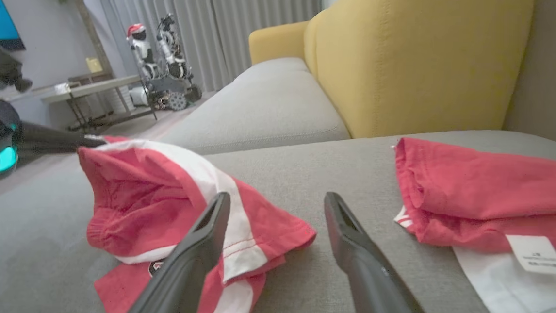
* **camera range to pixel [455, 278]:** 0.162 m.
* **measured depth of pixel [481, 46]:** 0.448 m.
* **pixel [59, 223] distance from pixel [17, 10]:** 3.166 m.
